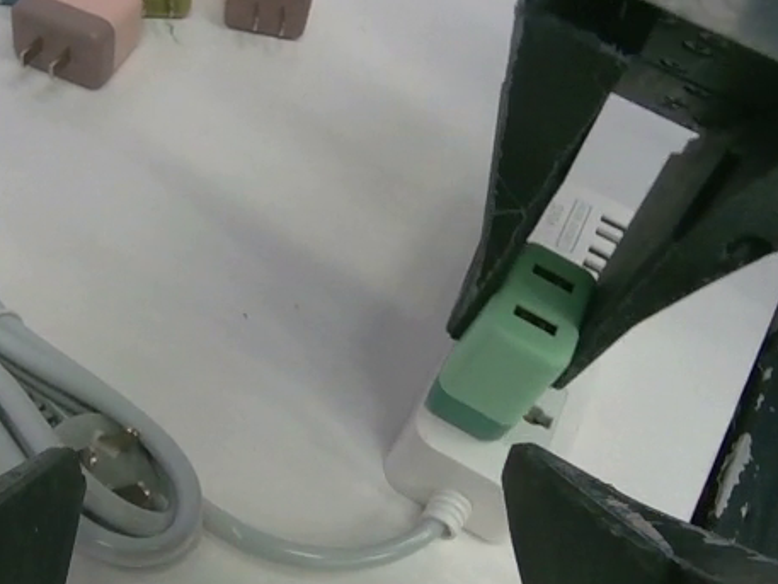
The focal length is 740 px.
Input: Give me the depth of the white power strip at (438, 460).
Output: 222 mm.
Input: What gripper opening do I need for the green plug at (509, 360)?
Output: 26 mm.
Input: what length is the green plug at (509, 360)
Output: 57 mm.
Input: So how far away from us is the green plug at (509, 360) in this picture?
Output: 193 mm.
